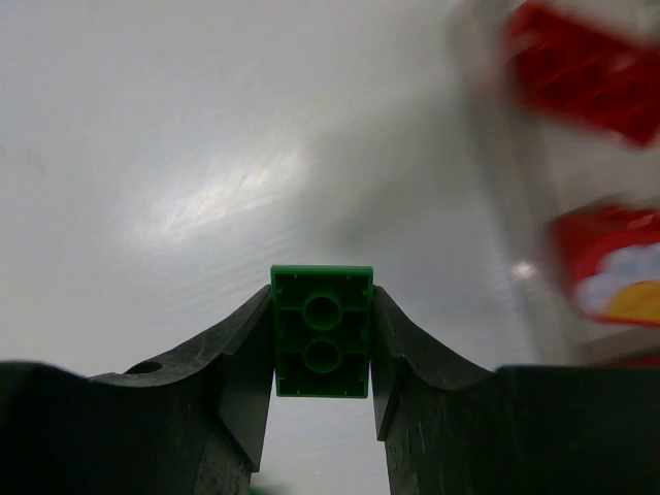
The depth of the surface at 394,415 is 2.9 inches.
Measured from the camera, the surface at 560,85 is 5.6 inches away.
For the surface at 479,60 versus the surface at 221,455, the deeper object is the surface at 479,60.
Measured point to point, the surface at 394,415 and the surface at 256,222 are 5.1 inches apart.
